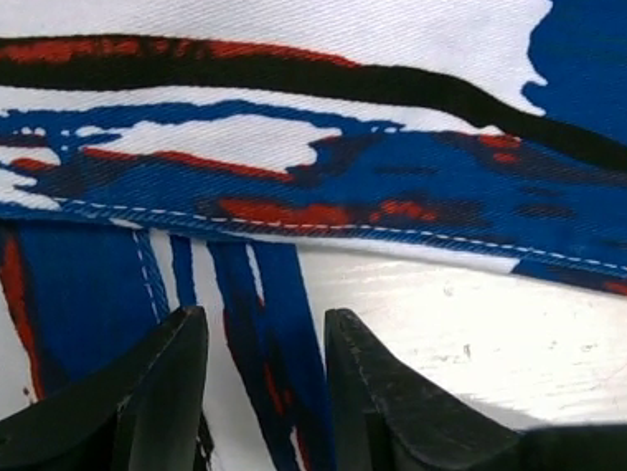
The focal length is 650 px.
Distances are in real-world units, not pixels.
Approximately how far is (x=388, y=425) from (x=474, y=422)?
0.011 meters

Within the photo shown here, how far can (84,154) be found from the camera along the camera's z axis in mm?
157

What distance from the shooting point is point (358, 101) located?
0.161m

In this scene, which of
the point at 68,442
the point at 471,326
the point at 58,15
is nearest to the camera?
the point at 68,442

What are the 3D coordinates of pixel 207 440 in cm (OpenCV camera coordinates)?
(-2.9, 5.5, 17.2)

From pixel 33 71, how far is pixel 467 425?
0.129 meters

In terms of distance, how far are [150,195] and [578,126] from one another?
4.35 inches

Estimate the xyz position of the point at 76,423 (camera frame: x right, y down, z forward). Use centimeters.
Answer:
(-3.0, 2.4, 7.9)

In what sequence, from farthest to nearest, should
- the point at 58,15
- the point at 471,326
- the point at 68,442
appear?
1. the point at 471,326
2. the point at 58,15
3. the point at 68,442

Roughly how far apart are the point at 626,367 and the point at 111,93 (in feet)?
0.523

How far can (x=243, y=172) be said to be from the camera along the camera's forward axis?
16.1 centimetres

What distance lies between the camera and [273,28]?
15.6cm

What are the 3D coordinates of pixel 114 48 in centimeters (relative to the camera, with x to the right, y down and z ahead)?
(-4.8, -4.5, 15.3)

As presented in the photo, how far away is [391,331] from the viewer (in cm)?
18.0

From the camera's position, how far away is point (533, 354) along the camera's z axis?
185 millimetres

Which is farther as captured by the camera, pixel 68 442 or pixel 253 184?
pixel 253 184

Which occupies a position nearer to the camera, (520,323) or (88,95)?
(88,95)

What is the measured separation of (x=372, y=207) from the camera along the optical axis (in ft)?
0.544

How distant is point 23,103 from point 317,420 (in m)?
0.110

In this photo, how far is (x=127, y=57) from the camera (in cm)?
15.3

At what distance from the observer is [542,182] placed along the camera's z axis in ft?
0.560

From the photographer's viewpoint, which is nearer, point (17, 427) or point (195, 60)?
point (17, 427)

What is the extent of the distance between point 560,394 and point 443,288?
0.157 feet
